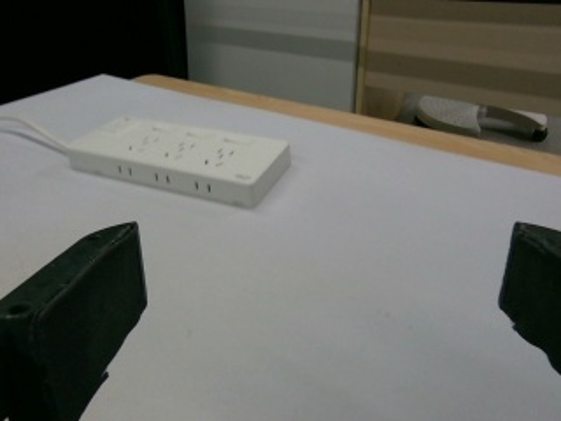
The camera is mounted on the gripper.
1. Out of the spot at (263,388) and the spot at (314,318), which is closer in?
The spot at (263,388).
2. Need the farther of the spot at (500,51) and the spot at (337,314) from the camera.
The spot at (500,51).
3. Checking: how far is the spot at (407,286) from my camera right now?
247 mm.
